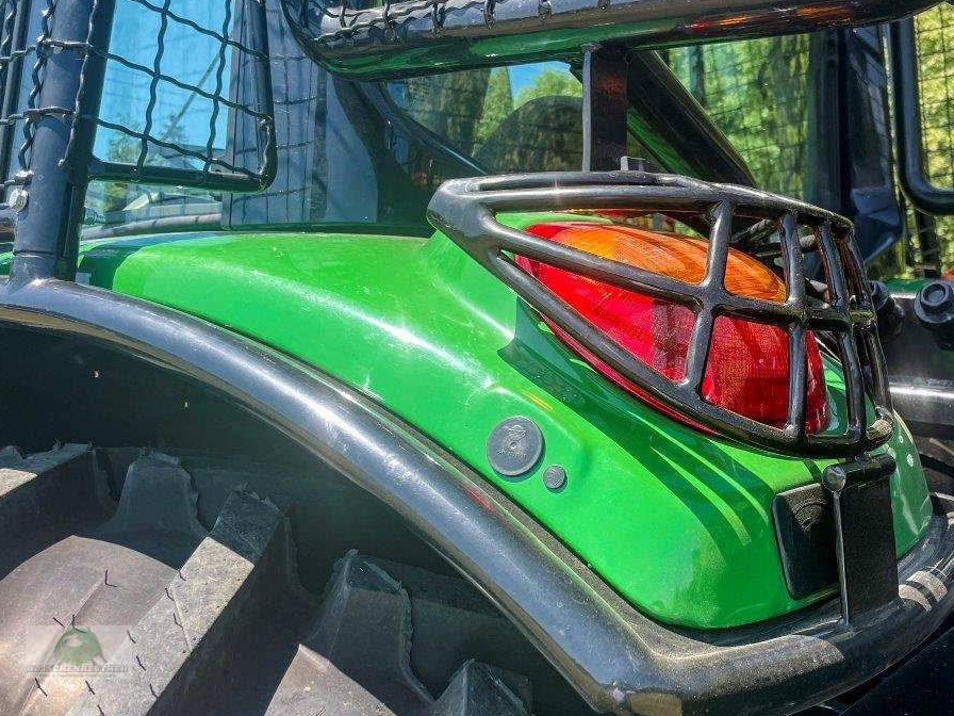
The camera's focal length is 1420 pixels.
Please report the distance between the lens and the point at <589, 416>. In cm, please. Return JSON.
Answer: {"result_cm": 115.2}
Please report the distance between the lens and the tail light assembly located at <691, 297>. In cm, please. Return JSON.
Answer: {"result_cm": 108.5}
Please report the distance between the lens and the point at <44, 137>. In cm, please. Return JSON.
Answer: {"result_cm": 139.7}
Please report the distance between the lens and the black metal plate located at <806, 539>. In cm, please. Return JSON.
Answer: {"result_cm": 119.3}
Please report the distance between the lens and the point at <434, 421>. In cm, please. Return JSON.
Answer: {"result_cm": 116.7}
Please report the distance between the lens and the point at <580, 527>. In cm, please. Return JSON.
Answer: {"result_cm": 111.7}
